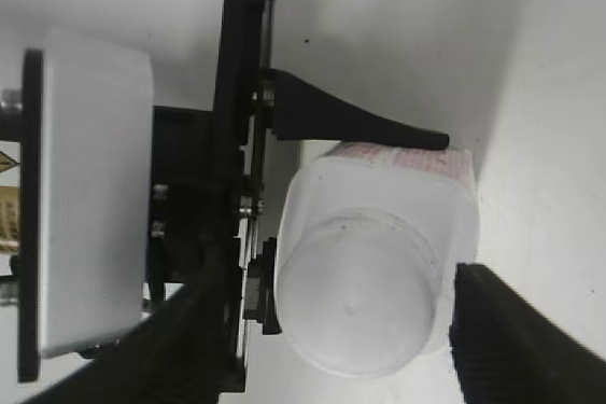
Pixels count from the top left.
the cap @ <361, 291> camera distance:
5 inches.
